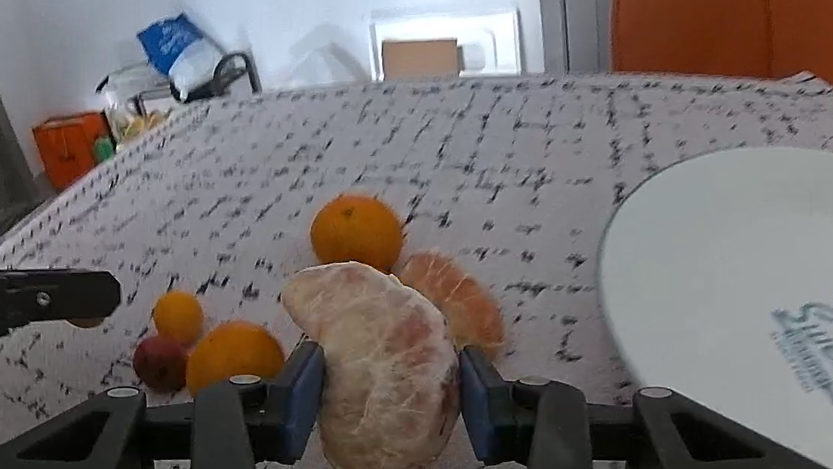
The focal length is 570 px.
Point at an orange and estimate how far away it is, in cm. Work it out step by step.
Pixel: (355, 227)
Opposite edges: (311, 224), (402, 238)
Size in the image = √((402 − 311)² + (238 − 224)²) = 92 px
Real size ≈ 4.2 cm
Distance from the camera = focal length × real size / size in the image = 570 × 4.2 / 92 = 26.0 cm
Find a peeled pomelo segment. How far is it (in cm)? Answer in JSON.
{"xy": [388, 408], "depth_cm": 11.9}
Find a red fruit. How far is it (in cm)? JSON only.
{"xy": [158, 360], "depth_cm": 21.3}
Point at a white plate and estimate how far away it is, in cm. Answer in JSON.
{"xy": [740, 257], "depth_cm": 21.3}
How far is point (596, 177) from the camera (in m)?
0.302
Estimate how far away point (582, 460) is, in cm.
6.9
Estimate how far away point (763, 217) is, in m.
0.222
